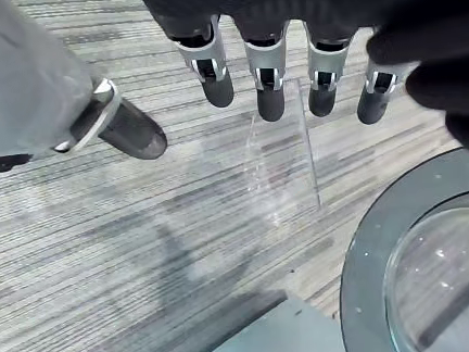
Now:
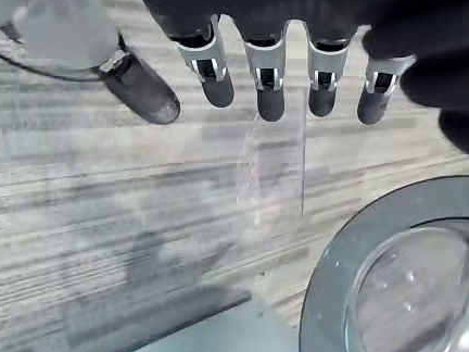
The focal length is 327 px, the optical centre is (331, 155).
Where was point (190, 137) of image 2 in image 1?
[191, 155]
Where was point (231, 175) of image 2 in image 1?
[241, 184]
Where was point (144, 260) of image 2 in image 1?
[175, 284]
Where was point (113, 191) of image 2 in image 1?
[127, 226]
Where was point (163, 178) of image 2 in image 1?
[173, 202]
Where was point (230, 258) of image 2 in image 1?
[258, 262]
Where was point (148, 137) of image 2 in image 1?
[149, 166]
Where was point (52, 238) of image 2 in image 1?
[81, 284]
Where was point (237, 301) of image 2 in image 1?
[273, 303]
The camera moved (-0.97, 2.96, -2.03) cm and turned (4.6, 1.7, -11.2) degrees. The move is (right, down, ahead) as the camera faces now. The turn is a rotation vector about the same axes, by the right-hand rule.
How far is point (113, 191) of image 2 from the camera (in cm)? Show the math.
Match in image 1: (127, 226)
Lens distortion: small
Without the rotation = (127, 226) rotated by (-4.6, -1.7, 11.2) degrees = (97, 212)
Shift in y = 212 − 191 = 21 px
Pixels from centre = 212 − 155 = 57 px
Depth = (focal length × move down − pixels from centre × move ahead) / shift = (327 × 2.96 − 57 × (-2.03)) / 21 = (967.92 − (-115.71)) / 21 = 1083.63 / 21 = 51.6 cm
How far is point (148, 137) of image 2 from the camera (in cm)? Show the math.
Match in image 1: (149, 166)
Lens distortion: small
Without the rotation = (149, 166) rotated by (-4.6, -1.7, 11.2) degrees = (135, 155)
Shift in y = 155 − 137 = 18 px
Pixels from centre = 155 − 155 = 0 px
Depth = (focal length × move down − pixels from centre × move ahead) / shift = (327 × 2.96 − 0 × (-2.03)) / 18 = (967.92 − 0) / 18 = 967.92 / 18 = 53.8 cm
